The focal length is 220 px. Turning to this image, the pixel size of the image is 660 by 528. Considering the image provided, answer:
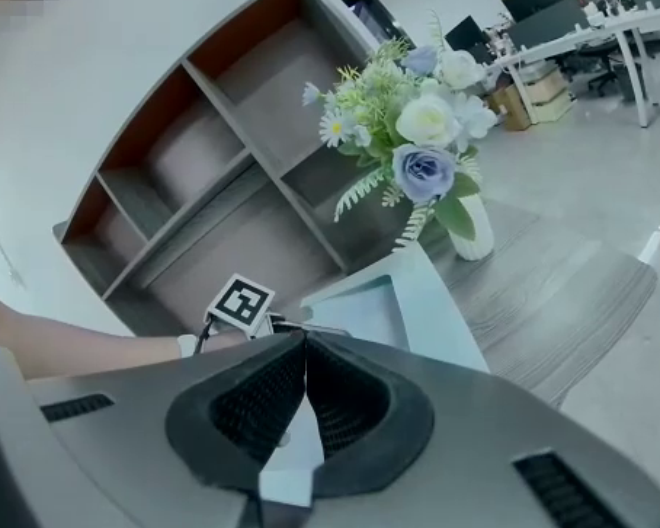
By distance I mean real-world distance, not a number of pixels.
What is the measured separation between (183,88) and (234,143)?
0.539 feet

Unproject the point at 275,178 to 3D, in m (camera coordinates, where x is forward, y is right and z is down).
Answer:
(0.345, -0.092, -0.145)

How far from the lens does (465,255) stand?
0.32 metres

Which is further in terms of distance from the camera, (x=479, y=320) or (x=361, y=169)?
(x=361, y=169)

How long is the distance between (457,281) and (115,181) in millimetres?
702

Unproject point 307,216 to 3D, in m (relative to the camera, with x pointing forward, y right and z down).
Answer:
(0.383, -0.040, -0.085)

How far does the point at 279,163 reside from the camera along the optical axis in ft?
1.41

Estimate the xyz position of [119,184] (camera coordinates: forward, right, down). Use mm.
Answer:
(349, -478, -164)

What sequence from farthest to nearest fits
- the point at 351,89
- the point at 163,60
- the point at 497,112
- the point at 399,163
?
the point at 497,112 > the point at 163,60 > the point at 351,89 > the point at 399,163

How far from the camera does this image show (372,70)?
168 millimetres

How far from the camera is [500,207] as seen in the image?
1.171 ft

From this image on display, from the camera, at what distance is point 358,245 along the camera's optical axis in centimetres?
55.0

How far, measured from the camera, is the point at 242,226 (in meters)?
0.51

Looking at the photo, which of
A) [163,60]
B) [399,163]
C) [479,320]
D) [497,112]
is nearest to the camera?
[399,163]

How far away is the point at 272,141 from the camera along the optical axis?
425 millimetres

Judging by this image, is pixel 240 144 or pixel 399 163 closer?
pixel 399 163

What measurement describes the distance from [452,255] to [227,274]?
54.1cm

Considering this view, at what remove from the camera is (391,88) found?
0.490 feet

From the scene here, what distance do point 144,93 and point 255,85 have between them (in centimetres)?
30.5

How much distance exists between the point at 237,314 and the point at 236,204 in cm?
32.0

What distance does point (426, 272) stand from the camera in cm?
28.7

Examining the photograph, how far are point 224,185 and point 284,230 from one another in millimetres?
177

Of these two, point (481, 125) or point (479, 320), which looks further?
point (479, 320)
